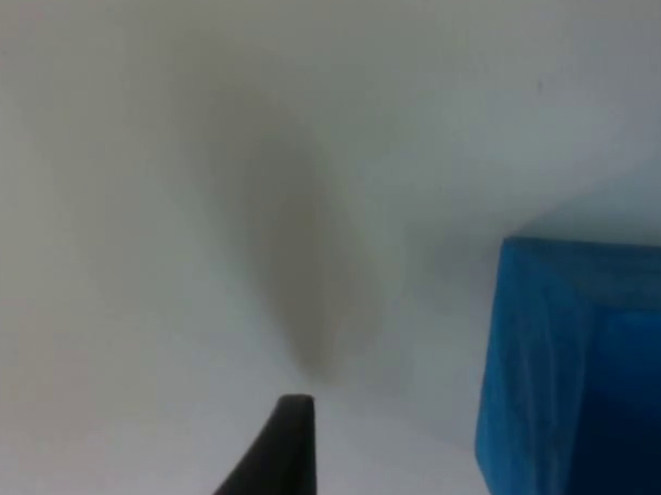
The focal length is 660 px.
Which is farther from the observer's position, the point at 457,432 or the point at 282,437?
the point at 457,432

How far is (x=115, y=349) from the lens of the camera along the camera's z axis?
14.3 centimetres

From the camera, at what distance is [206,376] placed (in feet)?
0.474

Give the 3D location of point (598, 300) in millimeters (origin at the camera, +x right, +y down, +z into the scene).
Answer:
(38, 8, 95)

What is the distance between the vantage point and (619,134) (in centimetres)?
13.5

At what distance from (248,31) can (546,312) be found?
0.077 metres

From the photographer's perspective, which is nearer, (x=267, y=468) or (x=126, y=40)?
(x=267, y=468)

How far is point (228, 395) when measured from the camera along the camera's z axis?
145mm

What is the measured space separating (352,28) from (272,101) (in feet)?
0.069

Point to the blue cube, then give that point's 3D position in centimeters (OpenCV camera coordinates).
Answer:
(580, 365), at (3.6, 1.7, 9.5)

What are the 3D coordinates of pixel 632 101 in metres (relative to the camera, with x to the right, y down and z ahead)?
(0.060, -0.029, 0.133)

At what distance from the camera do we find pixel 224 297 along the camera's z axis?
5.56 inches

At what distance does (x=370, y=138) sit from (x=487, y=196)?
27 millimetres

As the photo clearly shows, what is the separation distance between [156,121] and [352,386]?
0.226 ft

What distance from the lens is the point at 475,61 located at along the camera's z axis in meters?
0.132

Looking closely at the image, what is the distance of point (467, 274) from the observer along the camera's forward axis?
0.459 ft

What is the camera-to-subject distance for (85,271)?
140mm
